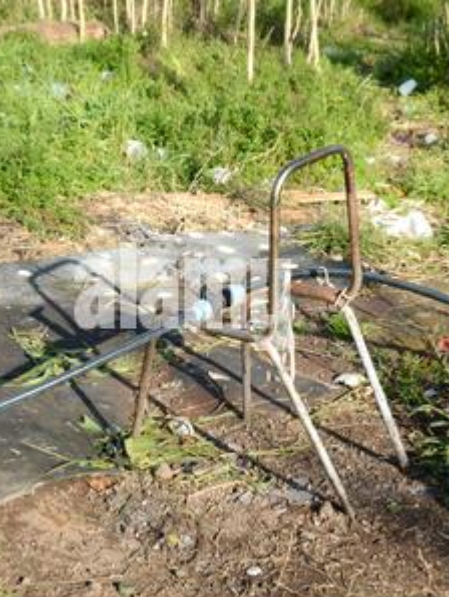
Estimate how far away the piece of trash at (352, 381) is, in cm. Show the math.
Opposite edges: (333, 381), (367, 379)
Real size ≈ 13.3 cm
Size in pixels = √((367 - 333)² + (381 - 379)²) = 34 px
Focal length ≈ 1060 px
Depth = focal length · real size / size in pixels = 1060 · 13.3 / 34 = 414.6 cm
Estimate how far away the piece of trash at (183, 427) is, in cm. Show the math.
Opposite edges: (168, 426), (194, 426)
Real size ≈ 9.1 cm
Size in pixels = 194 - 168 = 26 px
Depth = focal length · real size / size in pixels = 1060 · 9.1 / 26 = 371.0 cm
